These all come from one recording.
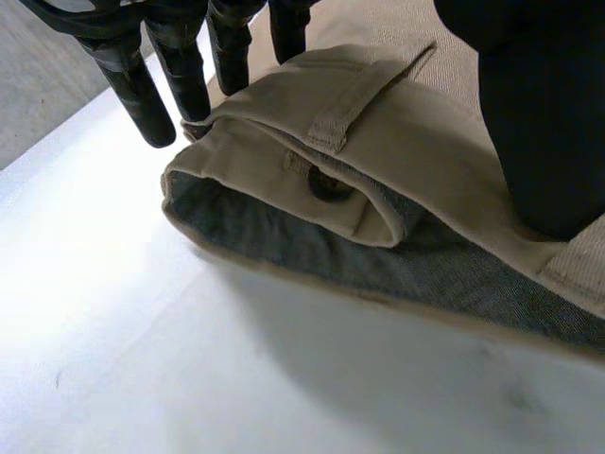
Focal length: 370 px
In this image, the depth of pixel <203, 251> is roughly 199 mm.
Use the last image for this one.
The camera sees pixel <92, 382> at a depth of 170 mm.
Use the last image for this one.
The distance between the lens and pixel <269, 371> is 145 mm.
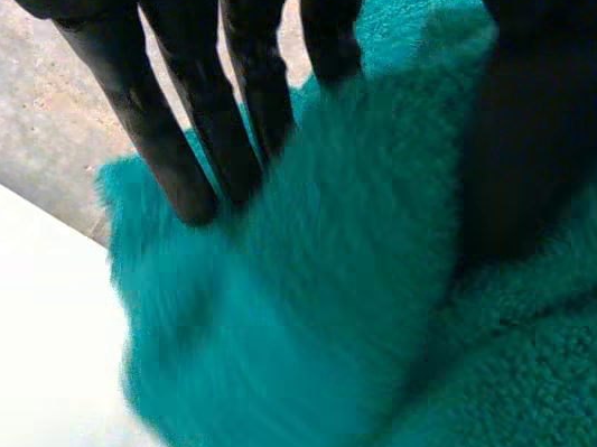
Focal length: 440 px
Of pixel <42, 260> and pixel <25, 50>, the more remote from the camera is pixel <25, 50>.
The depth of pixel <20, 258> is 307 mm.
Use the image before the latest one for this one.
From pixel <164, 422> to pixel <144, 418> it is 10 mm.
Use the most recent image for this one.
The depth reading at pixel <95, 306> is 314 mm.
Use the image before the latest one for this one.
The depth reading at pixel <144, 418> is 149 mm.
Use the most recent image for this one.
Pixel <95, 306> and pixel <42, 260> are 53 mm apart.
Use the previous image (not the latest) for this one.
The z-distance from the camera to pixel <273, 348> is 151 mm.
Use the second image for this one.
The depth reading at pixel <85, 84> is 417 mm.
